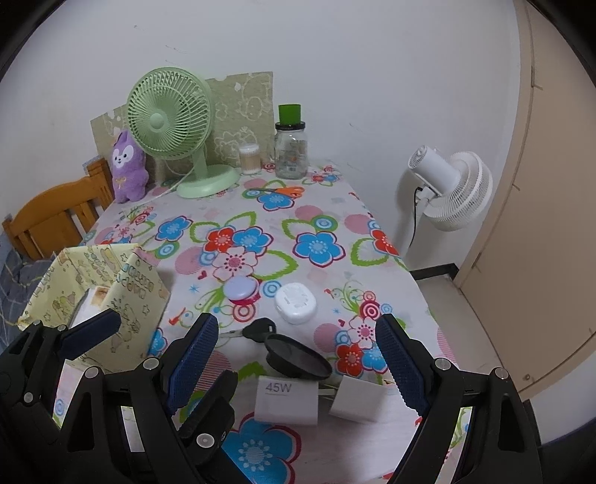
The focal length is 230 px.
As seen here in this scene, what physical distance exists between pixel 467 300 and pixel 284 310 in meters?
1.347

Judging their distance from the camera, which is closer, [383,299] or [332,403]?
[332,403]

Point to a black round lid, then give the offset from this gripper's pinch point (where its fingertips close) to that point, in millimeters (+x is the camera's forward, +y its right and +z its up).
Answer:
(298,357), offset (78, 1, -63)

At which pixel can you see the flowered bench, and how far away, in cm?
[320,223], 40.9 cm

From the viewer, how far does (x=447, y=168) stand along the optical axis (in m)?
0.537

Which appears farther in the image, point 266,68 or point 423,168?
point 423,168

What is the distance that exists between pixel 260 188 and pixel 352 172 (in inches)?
13.83

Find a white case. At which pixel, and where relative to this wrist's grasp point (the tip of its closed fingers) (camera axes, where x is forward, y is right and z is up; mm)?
(296, 302), offset (132, 0, -18)

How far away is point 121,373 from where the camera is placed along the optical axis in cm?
6.3

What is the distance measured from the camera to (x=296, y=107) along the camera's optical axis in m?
0.440

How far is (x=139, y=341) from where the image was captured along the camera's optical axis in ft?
0.676

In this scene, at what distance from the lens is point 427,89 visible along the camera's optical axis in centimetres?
51.5

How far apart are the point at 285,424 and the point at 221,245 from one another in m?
0.287

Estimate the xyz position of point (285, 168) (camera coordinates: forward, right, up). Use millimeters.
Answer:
(532, -27, 210)

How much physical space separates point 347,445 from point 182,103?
554 mm

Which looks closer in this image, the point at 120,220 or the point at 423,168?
the point at 120,220

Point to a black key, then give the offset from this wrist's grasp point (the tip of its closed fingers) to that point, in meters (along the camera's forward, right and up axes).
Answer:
[257,331], offset (0.120, -0.045, -0.051)

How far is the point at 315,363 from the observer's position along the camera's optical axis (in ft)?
0.673

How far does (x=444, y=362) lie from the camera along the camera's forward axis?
0.067 m

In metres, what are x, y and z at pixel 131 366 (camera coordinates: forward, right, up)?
(0.183, -0.181, -0.122)

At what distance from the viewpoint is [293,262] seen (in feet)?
1.106
